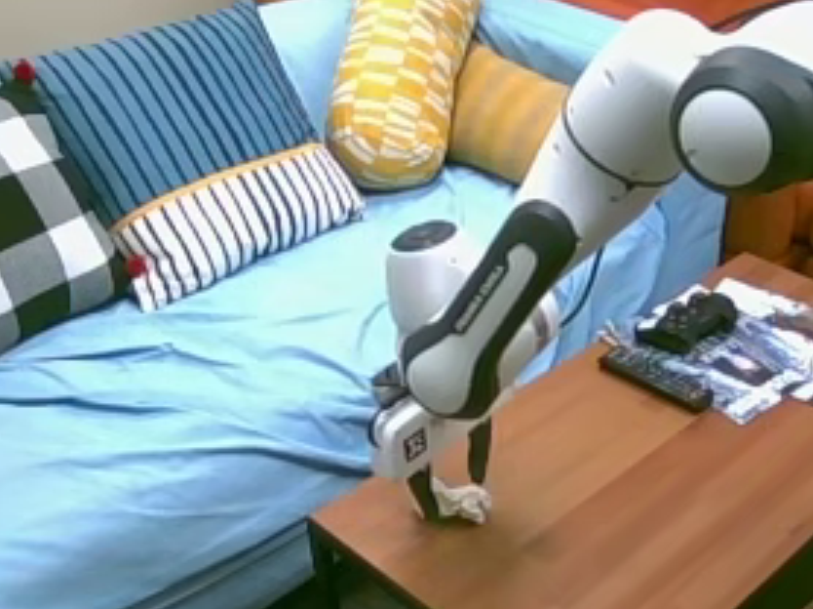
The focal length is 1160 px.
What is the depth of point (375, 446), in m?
1.202
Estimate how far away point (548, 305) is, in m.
1.122
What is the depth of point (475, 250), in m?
1.129
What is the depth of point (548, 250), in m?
0.954
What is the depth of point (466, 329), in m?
1.019
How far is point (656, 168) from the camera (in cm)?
92.1
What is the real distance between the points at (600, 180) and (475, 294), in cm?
15.1
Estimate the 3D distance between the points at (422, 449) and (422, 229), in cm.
23.6
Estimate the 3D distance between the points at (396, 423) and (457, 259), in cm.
18.7
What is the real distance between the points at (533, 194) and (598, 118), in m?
0.087
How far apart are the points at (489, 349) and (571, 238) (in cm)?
13.5
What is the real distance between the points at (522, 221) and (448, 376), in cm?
16.9
